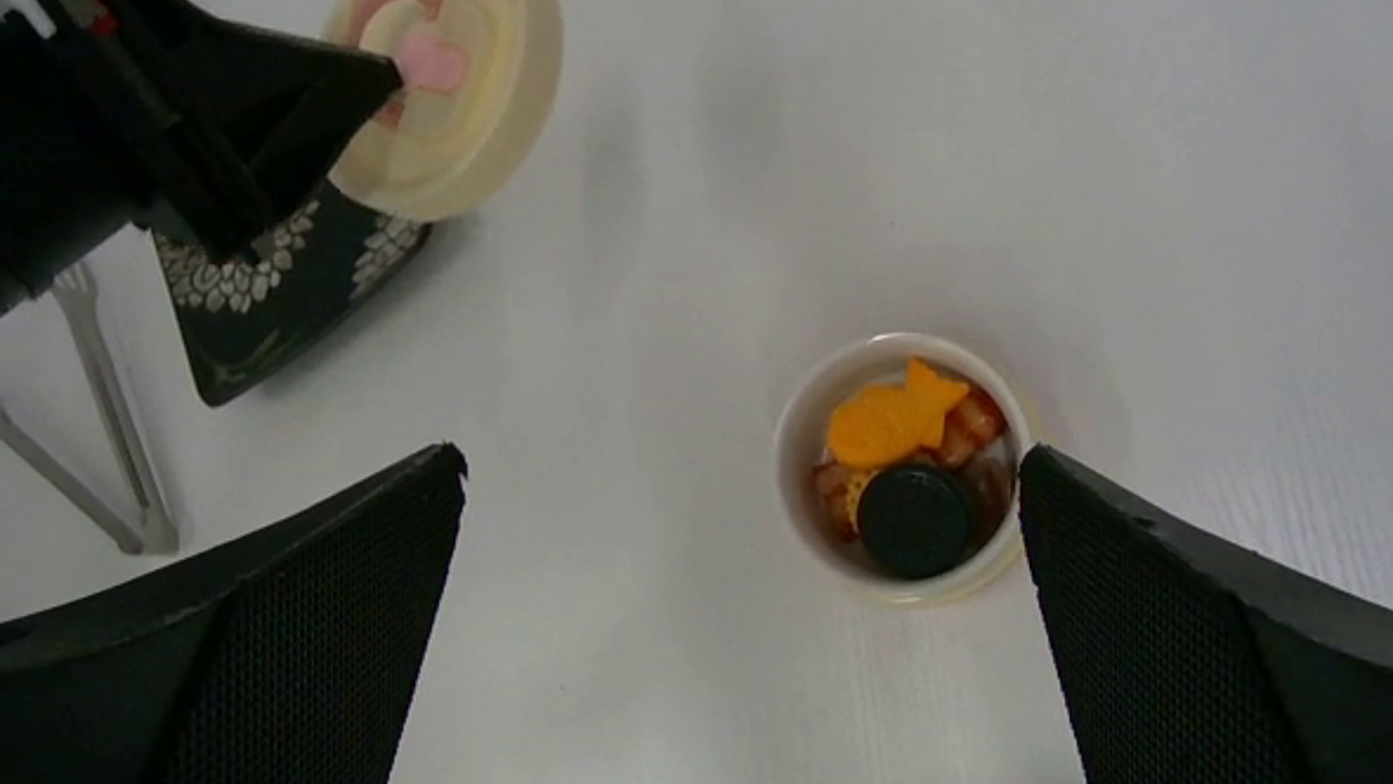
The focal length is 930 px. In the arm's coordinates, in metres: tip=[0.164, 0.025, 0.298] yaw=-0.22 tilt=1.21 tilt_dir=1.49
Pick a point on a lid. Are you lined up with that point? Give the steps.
Lid: pixel (454, 3)
Where the gripper would land if it went straight down: (952, 556)
Offset right in the image ~ -0.152 m
Offset up in the image ~ 0.194 m
Image right, in the arm's axes = (cos(yaw), sin(yaw)) = (cos(-0.22), sin(-0.22)) = (0.976, -0.218)
Image up, in the arm's axes = (-sin(yaw), cos(yaw)) = (0.218, 0.976)
Move = offset right * image right + offset up * image up = -0.152 * (0.976, -0.218) + 0.194 * (0.218, 0.976) = (-0.106, 0.222) m
Goal = tip + move = (0.164, 0.025) + (-0.106, 0.222) = (0.058, 0.247) m
Distance to move = sqrt((-0.106)**2 + 0.222**2) = 0.246 m
Lined up (within 0.02 m)? 0.246 >= 0.02, so no
